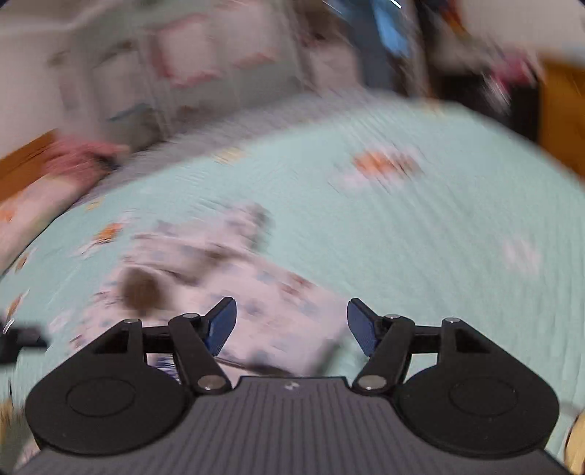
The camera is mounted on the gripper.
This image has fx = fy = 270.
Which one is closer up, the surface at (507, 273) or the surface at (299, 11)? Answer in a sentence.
Out of the surface at (507, 273) and the surface at (299, 11), closest to the camera is the surface at (507, 273).
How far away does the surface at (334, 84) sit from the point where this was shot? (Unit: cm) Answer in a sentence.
The range from the camera to the surface at (334, 84) is 200 cm.
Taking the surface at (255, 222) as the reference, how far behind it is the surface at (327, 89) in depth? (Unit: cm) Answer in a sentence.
From the camera, the surface at (327, 89) is more distant than the surface at (255, 222) by 167 cm.
